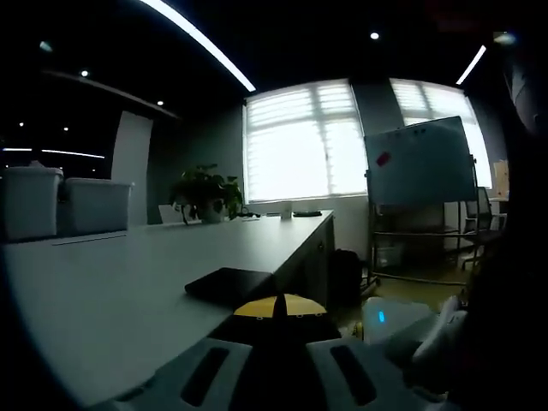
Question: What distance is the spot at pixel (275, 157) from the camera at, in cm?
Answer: 248.6

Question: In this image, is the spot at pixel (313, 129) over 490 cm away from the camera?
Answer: no

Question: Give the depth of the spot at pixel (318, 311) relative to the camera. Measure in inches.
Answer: 3.3

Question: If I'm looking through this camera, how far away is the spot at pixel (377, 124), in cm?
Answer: 201.2

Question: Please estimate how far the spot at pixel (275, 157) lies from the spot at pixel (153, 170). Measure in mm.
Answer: 2907

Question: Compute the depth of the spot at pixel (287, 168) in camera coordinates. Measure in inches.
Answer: 95.5

